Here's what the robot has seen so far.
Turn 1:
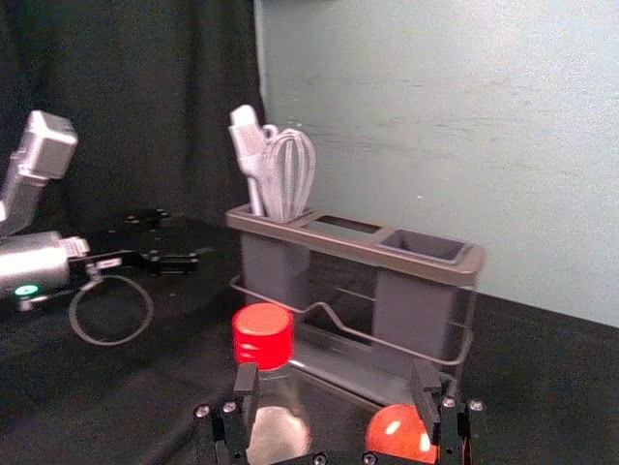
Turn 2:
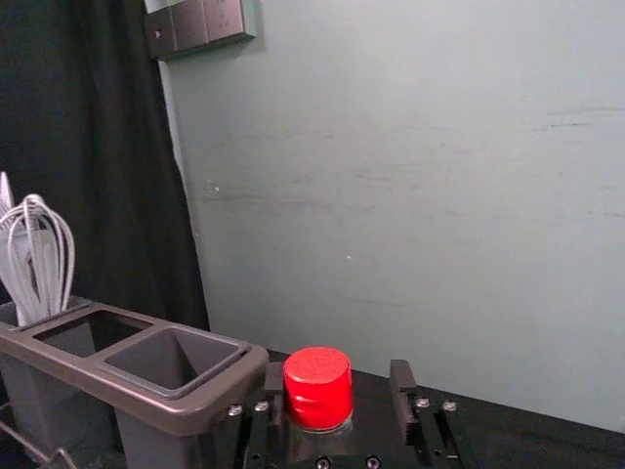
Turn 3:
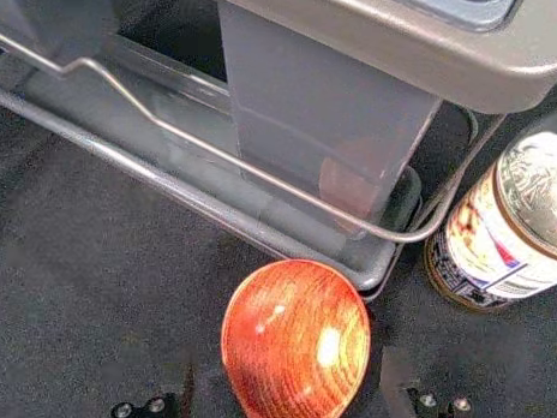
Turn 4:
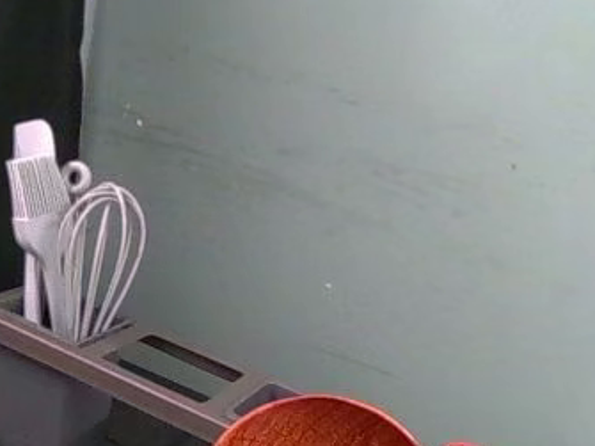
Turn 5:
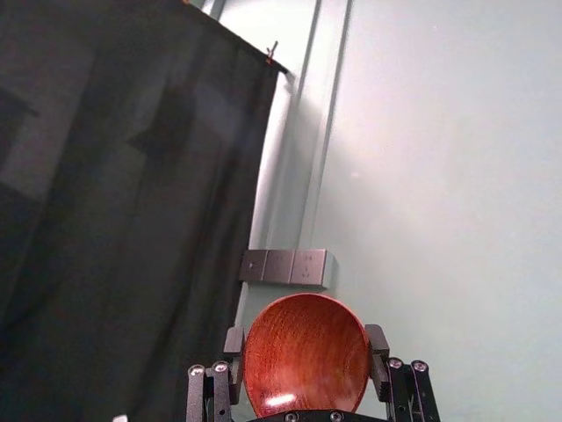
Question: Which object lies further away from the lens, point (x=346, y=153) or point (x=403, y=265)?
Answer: Point (x=346, y=153)

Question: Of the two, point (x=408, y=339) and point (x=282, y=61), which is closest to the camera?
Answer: Point (x=408, y=339)

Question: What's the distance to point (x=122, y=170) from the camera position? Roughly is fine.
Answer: 0.84m

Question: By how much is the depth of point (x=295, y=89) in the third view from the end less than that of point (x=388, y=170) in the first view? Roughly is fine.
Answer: 0.76m

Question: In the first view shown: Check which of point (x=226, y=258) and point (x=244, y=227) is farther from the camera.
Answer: Point (x=226, y=258)

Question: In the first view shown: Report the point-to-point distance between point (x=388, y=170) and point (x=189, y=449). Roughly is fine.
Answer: 0.71m

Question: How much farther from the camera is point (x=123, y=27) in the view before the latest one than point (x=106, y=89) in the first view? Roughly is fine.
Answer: 0.19m

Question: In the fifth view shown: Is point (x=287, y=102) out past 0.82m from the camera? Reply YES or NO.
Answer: YES

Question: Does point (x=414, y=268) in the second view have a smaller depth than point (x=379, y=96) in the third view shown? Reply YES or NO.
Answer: NO

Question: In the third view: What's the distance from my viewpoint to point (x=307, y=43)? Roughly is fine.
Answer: 0.11m

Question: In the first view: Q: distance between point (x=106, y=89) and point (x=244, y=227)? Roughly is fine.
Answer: 0.61m

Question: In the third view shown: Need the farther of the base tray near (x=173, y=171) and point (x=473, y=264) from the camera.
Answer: The base tray near (x=173, y=171)

